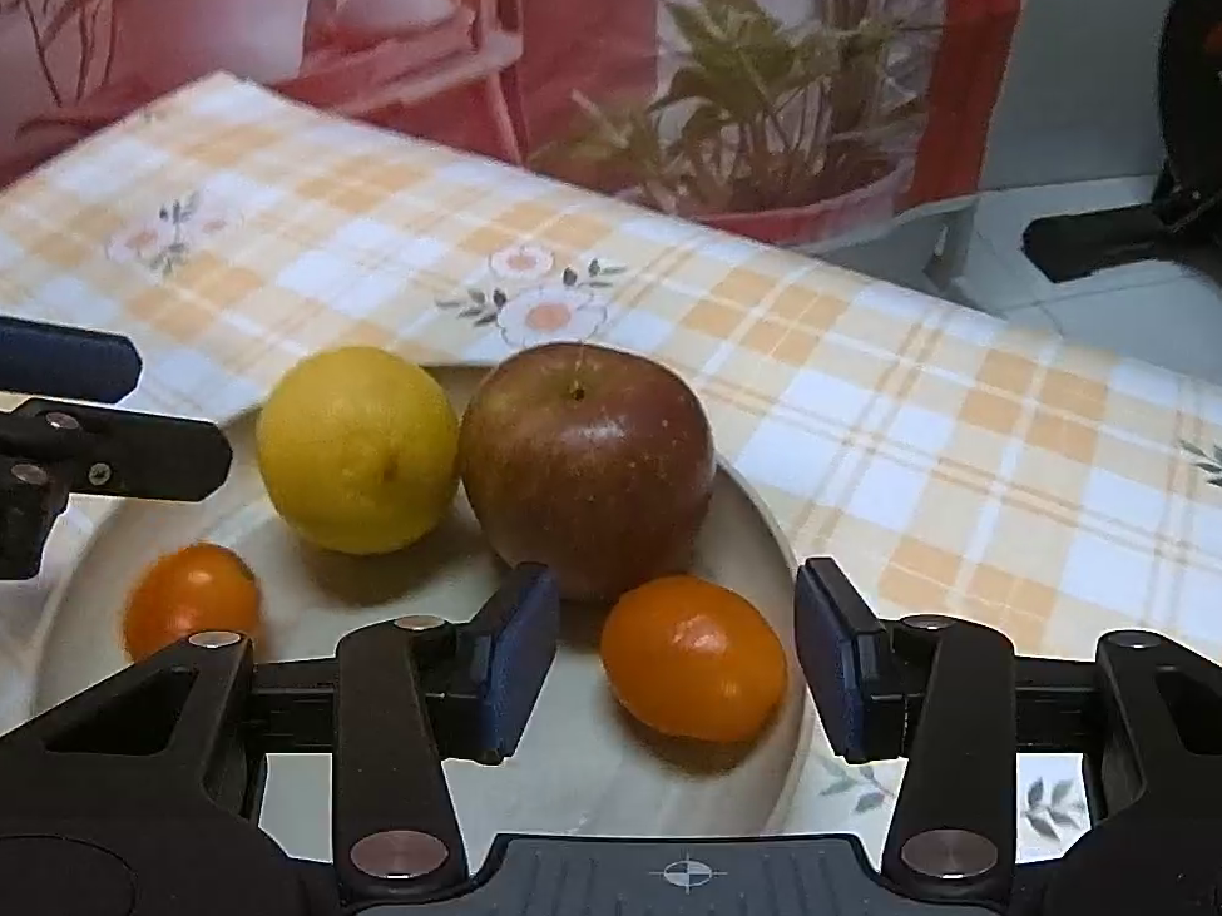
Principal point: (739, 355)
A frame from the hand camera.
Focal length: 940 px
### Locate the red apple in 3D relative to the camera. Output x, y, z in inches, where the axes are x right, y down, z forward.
[-0.8, 0.7, 8.4]

